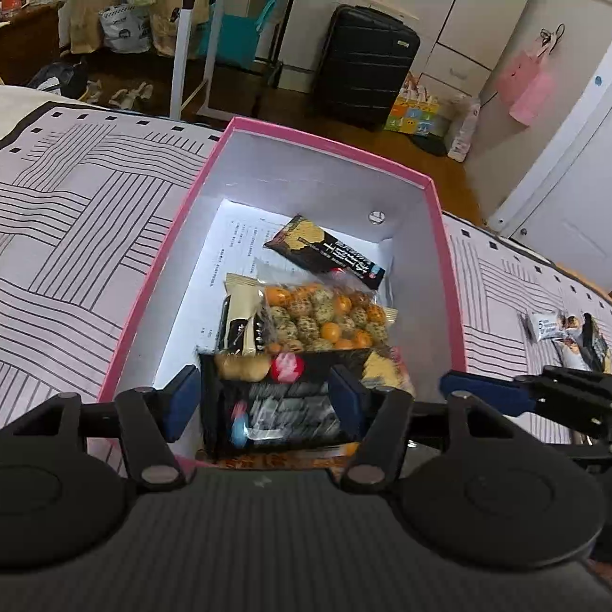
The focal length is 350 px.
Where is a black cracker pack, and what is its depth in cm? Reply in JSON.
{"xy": [327, 252], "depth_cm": 35.6}
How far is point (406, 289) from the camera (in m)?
0.31
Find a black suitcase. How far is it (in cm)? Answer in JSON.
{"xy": [365, 66], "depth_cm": 117.0}
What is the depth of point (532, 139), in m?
0.99
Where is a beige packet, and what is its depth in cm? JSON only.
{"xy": [243, 316], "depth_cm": 27.9}
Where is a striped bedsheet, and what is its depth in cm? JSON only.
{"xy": [21, 264], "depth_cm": 29.0}
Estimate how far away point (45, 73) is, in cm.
74.7
